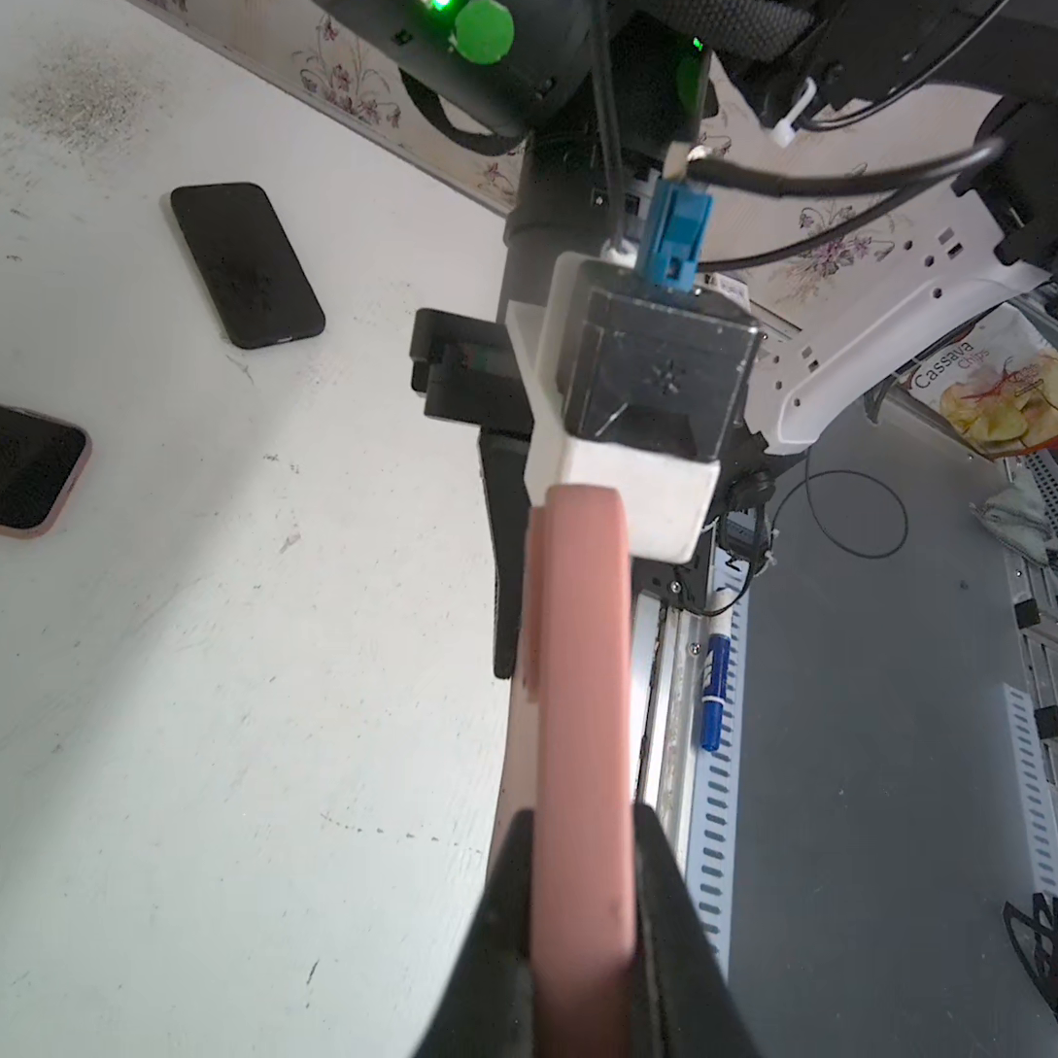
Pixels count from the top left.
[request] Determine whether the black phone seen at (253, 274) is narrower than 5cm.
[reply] No.
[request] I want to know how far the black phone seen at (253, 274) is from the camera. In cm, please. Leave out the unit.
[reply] 53.4
